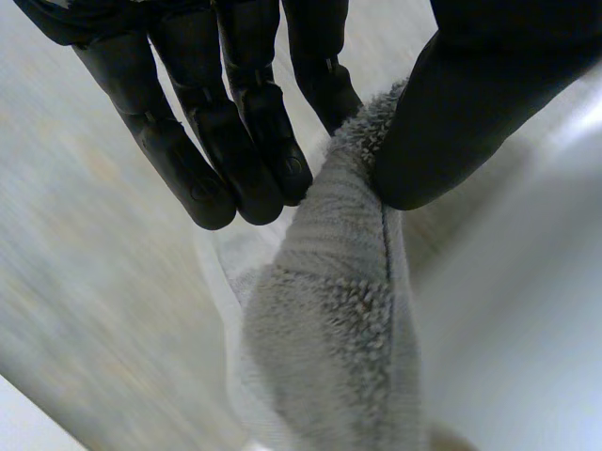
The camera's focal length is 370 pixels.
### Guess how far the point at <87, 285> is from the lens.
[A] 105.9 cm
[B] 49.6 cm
B

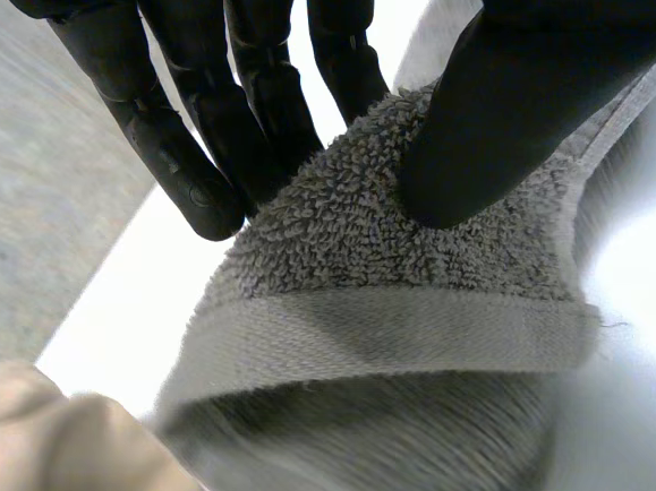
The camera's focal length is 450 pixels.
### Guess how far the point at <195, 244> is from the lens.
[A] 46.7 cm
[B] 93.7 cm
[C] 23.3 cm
A

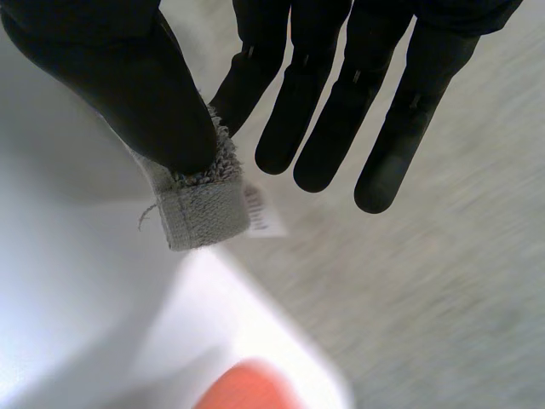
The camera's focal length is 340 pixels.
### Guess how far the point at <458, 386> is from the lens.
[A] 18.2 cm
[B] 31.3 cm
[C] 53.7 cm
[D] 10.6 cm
C

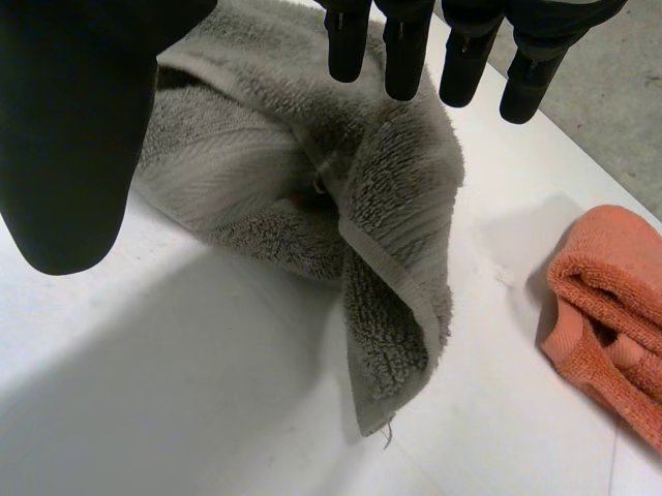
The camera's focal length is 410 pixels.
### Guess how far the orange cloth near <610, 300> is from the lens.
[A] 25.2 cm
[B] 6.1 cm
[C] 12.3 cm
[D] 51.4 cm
A

